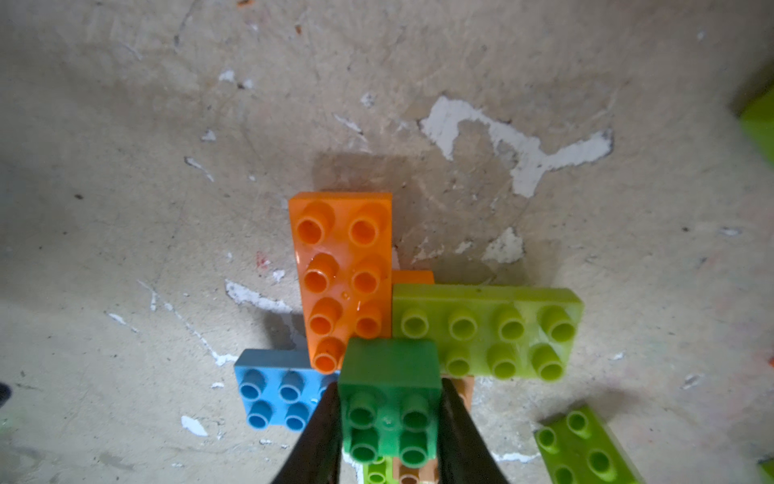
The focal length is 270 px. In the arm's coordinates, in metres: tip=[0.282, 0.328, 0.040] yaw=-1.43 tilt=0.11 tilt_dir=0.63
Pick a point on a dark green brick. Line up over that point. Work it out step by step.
Dark green brick: at (390, 365)
Where the gripper would land: (387, 395)
Error right in the picture ~ 0.001 m
Error up in the picture ~ 0.017 m
Picture right, in the arm's axes = (cos(yaw), sin(yaw)) = (cos(-1.43), sin(-1.43)) = (0.140, -0.990)
Picture up, in the arm's axes = (-sin(yaw), cos(yaw)) = (0.990, 0.140)
Move = error right * picture right + error up * picture up = 0.001 * (0.140, -0.990) + 0.017 * (0.990, 0.140) = (0.017, 0.001) m
Goal = tip + move = (0.282, 0.328) + (0.017, 0.001) = (0.299, 0.329) m
Distance to move = sqrt(0.017**2 + 0.001**2) = 0.017 m
Lined up already (within 0.02 m)? 0.017 < 0.02, so yes
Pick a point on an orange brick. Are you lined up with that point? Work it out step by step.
Orange brick: at (342, 268)
Where the gripper would land: (387, 395)
Error right in the picture ~ -0.014 m
Error up in the picture ~ 0.042 m
Picture right, in the arm's axes = (cos(yaw), sin(yaw)) = (cos(-1.43), sin(-1.43)) = (0.140, -0.990)
Picture up, in the arm's axes = (-sin(yaw), cos(yaw)) = (0.990, 0.140)
Move = error right * picture right + error up * picture up = -0.014 * (0.140, -0.990) + 0.042 * (0.990, 0.140) = (0.040, 0.020) m
Goal = tip + move = (0.282, 0.328) + (0.040, 0.020) = (0.322, 0.348) m
Distance to move = sqrt(0.040**2 + 0.020**2) = 0.045 m
Lined up (within 0.02 m)? 0.045 >= 0.02, so no
